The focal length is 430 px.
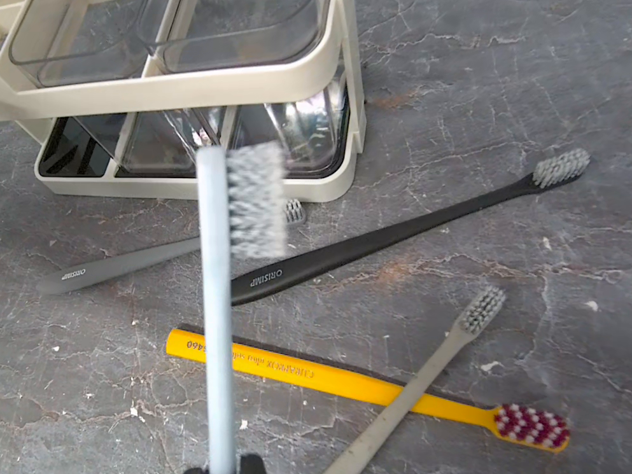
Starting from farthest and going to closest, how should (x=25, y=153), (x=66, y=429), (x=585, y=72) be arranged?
(x=25, y=153) → (x=585, y=72) → (x=66, y=429)

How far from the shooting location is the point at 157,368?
0.23 meters

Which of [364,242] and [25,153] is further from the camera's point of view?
[25,153]

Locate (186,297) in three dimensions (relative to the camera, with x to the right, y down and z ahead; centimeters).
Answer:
(-7.7, 3.3, 24.2)

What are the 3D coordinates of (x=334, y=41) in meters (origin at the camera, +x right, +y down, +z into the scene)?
(0.005, -0.072, 0.179)

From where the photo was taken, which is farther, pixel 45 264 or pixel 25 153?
pixel 25 153

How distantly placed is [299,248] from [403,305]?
0.200 ft

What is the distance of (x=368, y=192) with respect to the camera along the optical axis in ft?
0.83

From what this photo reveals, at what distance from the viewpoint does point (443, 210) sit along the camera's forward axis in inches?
9.43

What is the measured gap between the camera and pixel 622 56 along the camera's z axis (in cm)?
26.3

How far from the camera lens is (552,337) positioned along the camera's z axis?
0.21m

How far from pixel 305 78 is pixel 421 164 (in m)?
0.10

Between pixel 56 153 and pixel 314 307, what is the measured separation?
223mm

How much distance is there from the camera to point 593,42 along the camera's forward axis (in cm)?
27.0

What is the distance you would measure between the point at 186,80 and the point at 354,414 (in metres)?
0.16

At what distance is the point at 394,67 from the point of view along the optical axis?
11.29 inches

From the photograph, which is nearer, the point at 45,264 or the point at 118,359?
the point at 118,359

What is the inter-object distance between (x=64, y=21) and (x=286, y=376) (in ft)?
0.70

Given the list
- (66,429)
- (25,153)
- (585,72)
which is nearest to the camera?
(66,429)

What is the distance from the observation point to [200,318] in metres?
0.24

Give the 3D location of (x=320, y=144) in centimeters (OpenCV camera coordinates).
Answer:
(0.0, -4.5, 23.4)

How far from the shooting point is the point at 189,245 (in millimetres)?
253
